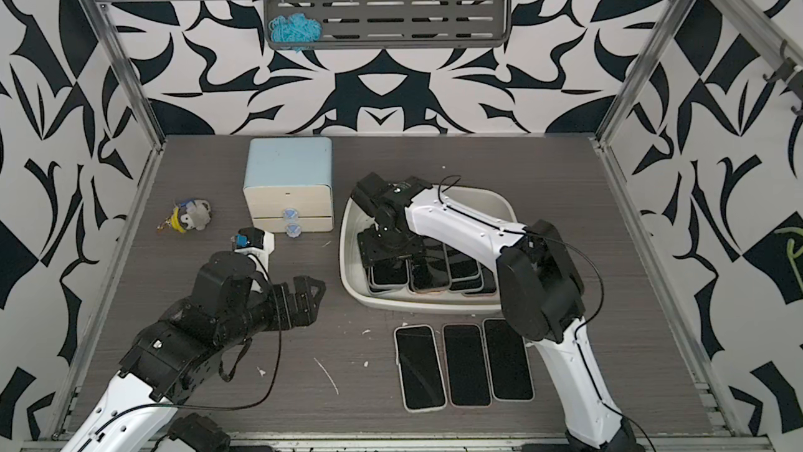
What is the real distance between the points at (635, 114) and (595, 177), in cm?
17.8
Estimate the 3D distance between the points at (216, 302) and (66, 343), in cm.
56.5
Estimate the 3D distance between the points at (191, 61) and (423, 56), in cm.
53.7
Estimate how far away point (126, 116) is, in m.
1.14
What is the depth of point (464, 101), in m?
1.19
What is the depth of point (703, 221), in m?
0.92
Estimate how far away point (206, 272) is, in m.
0.54
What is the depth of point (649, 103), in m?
1.09
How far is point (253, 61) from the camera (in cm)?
109.3
